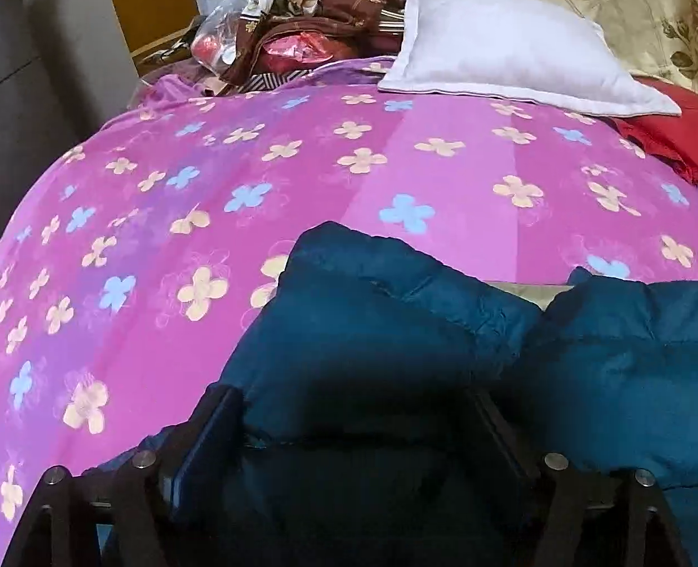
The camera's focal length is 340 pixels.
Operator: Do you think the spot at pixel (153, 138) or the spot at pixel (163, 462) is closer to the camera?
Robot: The spot at pixel (163, 462)
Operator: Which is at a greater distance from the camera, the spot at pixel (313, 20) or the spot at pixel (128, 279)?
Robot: The spot at pixel (313, 20)
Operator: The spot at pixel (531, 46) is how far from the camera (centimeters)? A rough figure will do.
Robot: ~34cm
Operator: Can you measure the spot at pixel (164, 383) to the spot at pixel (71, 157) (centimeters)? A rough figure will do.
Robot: ~47cm
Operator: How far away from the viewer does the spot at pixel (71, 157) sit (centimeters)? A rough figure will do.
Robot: ~37cm
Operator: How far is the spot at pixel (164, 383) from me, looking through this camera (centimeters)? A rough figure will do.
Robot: ~16cm
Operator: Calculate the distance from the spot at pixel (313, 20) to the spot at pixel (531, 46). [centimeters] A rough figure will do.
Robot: ~39cm
